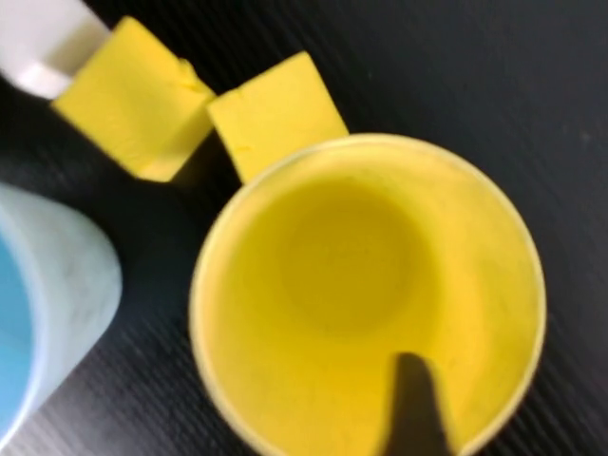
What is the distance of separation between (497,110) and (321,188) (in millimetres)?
77

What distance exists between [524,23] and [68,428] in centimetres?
23.4

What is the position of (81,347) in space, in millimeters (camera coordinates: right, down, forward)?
(-69, 36, 186)

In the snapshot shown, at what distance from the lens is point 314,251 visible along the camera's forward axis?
8.33 inches

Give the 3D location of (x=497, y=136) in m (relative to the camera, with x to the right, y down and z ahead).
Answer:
(0.077, -0.038, 0.220)

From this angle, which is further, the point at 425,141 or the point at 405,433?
the point at 425,141

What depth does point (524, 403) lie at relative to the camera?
224 mm

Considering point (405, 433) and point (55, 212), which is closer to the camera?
point (405, 433)

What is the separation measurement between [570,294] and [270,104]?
138 millimetres

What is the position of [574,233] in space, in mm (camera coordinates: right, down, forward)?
(107, -1, 223)

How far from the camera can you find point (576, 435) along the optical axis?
0.737ft

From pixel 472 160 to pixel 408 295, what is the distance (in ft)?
0.193

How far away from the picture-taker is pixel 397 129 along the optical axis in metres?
0.218

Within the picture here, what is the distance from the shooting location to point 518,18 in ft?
0.716

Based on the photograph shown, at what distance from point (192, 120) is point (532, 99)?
0.129m

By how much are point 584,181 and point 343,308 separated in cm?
10.5

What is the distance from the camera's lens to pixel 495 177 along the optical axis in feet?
0.723

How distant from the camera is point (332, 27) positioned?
0.216 metres

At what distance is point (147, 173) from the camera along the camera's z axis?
0.597ft

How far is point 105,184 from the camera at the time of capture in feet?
0.717
